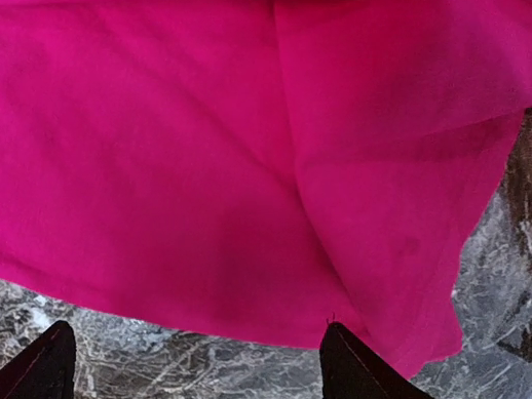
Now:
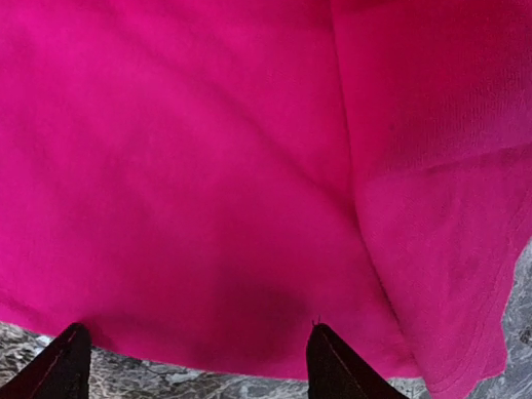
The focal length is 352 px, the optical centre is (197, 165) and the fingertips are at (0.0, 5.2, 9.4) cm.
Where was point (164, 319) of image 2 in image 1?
[144, 280]
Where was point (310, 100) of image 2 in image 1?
[260, 102]
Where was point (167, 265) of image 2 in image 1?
[147, 232]
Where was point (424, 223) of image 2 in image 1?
[360, 203]
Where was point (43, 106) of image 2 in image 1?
[54, 102]
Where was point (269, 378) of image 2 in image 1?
[235, 342]
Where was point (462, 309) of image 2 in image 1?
[406, 284]
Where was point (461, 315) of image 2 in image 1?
[406, 290]
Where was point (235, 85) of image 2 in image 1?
[201, 90]
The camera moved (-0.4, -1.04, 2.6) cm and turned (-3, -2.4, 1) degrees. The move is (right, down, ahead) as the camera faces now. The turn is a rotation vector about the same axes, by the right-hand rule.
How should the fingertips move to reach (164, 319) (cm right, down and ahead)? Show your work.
In image 1: (144, 280)
Lens distortion: too large to triangulate
Depth ≈ 9.6 cm
Right of the camera ≈ -1.0 cm
Down from the camera ≈ 4.5 cm
Offset = (right, down, depth) - fingertips = (-1.0, 4.5, 9.6) - (0.0, 5.2, 9.4) = (-1.0, -0.7, 0.2) cm
Between the fingers? maybe
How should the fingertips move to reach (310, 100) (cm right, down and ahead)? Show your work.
In image 1: (260, 102)
Lens distortion: too large to triangulate
Depth ≈ 8.6 cm
Right of the camera ≈ 2.9 cm
Down from the camera ≈ -1.7 cm
Offset = (right, down, depth) - fingertips = (2.9, -1.7, 8.6) - (0.0, 5.2, 9.4) = (2.9, -6.9, -0.8) cm
Between the fingers? no
